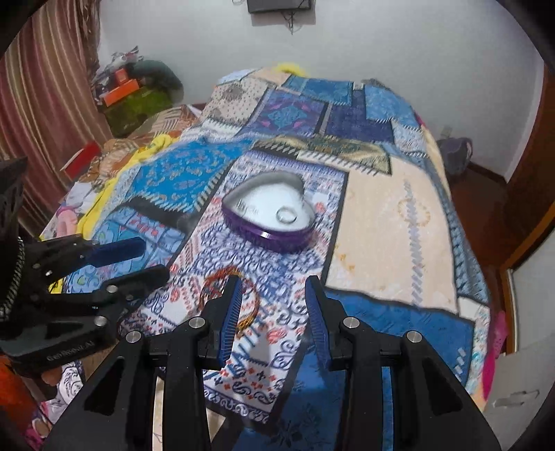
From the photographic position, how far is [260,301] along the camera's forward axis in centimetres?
18.1

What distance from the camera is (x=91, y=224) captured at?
0.38 m

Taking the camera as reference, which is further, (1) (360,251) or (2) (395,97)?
(2) (395,97)

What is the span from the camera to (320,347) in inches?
3.00

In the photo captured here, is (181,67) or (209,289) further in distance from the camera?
(181,67)

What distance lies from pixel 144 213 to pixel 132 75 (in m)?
1.55

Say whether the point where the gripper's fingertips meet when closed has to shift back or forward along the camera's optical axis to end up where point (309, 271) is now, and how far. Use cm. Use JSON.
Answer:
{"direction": "forward", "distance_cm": 7.2}

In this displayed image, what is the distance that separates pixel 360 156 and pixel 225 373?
357mm

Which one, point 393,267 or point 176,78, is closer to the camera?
point 393,267

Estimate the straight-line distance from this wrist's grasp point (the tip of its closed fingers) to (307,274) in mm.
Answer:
76

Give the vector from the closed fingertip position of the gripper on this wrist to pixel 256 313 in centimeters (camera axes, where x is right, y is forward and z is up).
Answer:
(-1.3, 4.5, -3.5)

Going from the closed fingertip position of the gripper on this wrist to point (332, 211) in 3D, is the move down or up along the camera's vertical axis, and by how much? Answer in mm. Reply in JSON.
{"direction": "up", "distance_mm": 58}

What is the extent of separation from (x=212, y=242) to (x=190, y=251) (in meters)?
0.03

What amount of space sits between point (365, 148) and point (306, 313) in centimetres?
33.0

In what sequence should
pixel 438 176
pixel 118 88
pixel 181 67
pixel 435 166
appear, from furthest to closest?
pixel 181 67
pixel 118 88
pixel 435 166
pixel 438 176

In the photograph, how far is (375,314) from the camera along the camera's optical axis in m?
0.16

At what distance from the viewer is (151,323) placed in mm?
169

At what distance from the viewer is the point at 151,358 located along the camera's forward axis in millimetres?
62

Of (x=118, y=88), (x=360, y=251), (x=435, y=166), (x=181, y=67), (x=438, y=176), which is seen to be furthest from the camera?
(x=181, y=67)

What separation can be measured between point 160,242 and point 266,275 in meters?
0.14

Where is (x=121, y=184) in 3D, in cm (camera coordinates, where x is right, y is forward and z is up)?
(-32.7, 38.2, 9.9)

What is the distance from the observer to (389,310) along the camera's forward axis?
165 millimetres

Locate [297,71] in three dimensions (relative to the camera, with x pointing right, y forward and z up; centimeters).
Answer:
(18.4, 114.6, 105.8)

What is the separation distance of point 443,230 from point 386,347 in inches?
10.01

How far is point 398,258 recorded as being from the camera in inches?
8.09

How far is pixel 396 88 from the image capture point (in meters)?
1.01

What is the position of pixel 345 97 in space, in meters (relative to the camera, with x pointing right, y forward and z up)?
(0.261, 0.610, 0.457)
